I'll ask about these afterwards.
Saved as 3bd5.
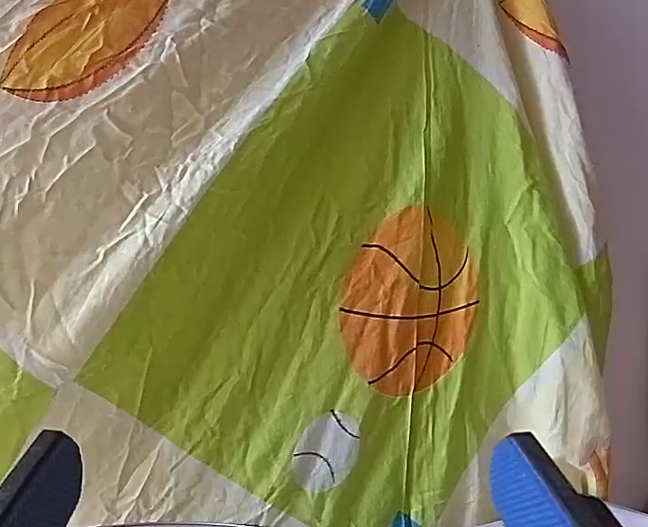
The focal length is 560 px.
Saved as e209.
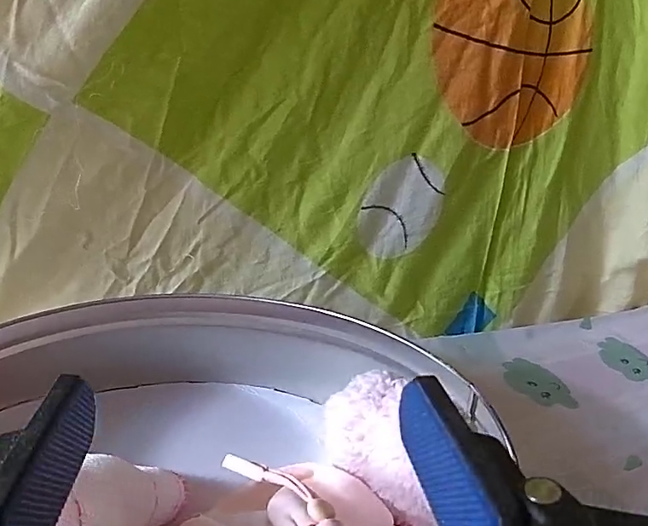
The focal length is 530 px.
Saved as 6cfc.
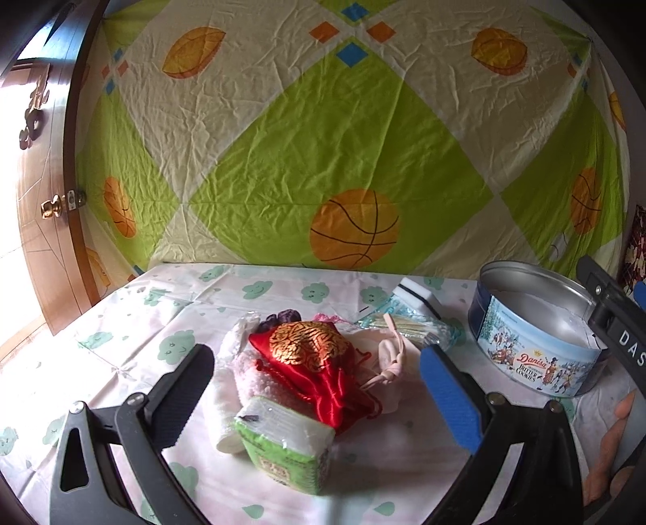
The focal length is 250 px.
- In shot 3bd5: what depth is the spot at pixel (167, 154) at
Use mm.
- about 431 millimeters
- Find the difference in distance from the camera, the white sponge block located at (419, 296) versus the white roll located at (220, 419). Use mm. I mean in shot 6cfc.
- about 132 millimeters
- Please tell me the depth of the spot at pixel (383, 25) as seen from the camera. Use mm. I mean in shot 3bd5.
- about 506 millimeters
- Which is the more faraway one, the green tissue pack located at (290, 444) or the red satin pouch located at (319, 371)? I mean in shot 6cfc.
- the red satin pouch
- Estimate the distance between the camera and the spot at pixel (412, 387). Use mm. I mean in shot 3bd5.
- about 476 millimeters
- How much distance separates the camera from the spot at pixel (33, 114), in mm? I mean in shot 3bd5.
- about 395 millimeters
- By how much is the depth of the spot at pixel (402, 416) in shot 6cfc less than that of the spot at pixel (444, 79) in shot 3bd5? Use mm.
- 341 millimeters
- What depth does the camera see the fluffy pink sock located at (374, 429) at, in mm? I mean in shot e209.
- about 178 millimeters
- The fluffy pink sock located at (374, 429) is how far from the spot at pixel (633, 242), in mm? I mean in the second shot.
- about 323 millimeters
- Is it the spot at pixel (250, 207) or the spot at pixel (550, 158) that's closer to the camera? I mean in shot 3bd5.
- the spot at pixel (250, 207)
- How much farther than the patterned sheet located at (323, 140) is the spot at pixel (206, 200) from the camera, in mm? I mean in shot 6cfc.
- about 72 millimeters
